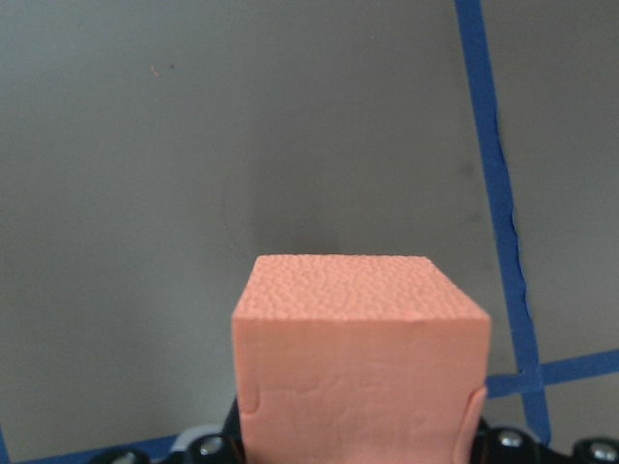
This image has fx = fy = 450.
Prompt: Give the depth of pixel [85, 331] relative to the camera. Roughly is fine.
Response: Around 0.19 meters.

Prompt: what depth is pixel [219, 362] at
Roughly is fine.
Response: Maybe 0.19 meters.

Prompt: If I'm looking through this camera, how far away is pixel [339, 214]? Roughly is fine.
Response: Around 0.19 meters.

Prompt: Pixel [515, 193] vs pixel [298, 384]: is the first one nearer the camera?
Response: No.

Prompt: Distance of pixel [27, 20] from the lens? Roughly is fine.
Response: Estimated at 0.18 meters.

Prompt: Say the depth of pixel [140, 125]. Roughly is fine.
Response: 0.19 meters, roughly.

